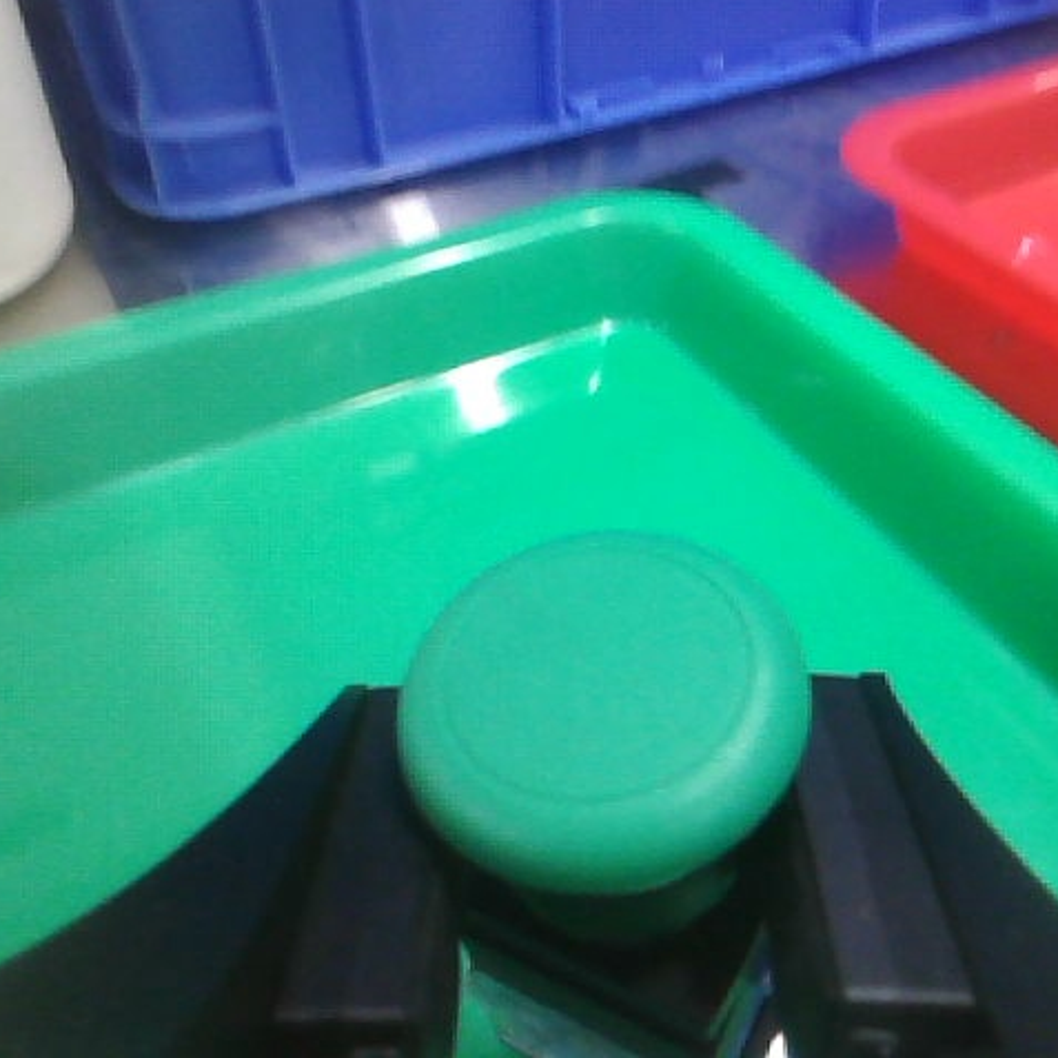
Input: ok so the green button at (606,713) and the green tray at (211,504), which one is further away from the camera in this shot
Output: green tray
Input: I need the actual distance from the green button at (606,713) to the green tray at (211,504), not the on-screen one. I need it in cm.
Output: 17.6
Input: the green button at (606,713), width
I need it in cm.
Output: 3.6
